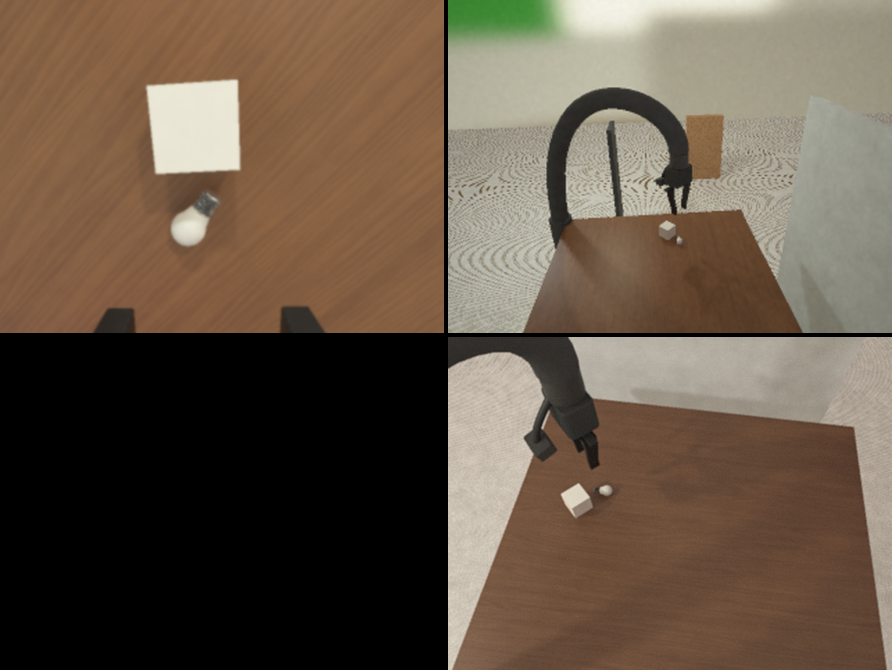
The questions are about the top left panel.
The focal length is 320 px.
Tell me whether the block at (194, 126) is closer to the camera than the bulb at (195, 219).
yes
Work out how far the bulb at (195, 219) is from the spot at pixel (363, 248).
That's roughly 12 cm.
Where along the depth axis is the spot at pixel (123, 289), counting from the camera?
Depth: 24 cm.
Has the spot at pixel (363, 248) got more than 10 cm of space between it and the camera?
yes
